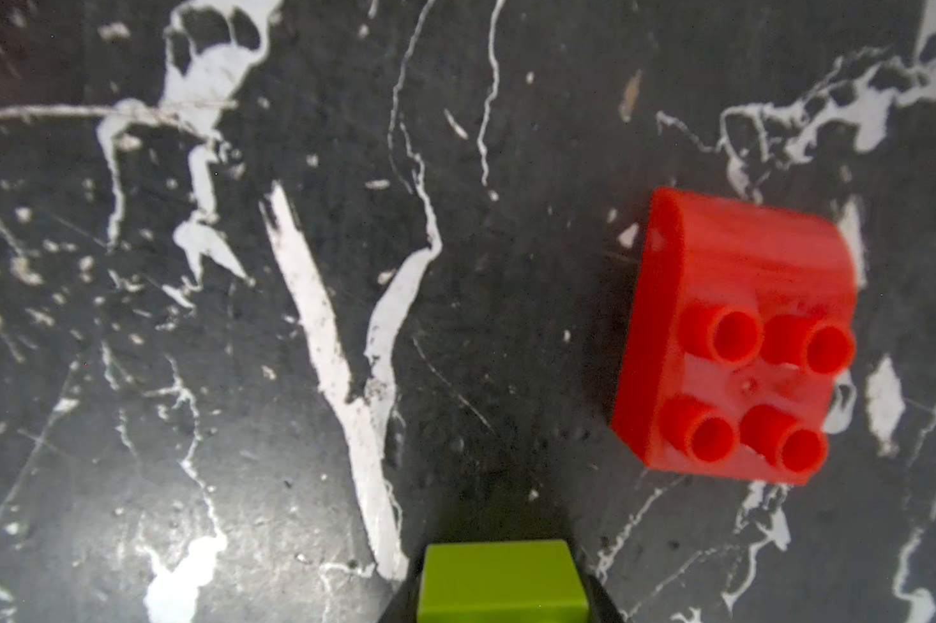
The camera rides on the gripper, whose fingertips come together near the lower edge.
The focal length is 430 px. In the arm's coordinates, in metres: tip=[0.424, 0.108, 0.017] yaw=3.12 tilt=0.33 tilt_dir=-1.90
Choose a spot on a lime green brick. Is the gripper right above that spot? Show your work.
Lime green brick: at (501, 595)
Where the gripper would land: (505, 600)
Gap right in the picture ≈ -0.002 m
Gap up in the picture ≈ 0.012 m
Picture right, in the arm's axes = (cos(yaw), sin(yaw)) = (cos(3.12), sin(3.12)) = (-1.000, 0.022)
Picture up, in the arm's axes = (-sin(yaw), cos(yaw)) = (-0.022, -1.000)
Move = gap right × picture right + gap up × picture up = -0.002 × (-1.000, 0.022) + 0.012 × (-0.022, -1.000) = (0.002, -0.012) m
Target = tip + move = (0.424, 0.108) + (0.002, -0.012) = (0.426, 0.096) m
Distance to move = √(0.002² + (-0.012)²) = 0.012 m
Lined up (within 0.02 m)? 0.012 < 0.02, so yes
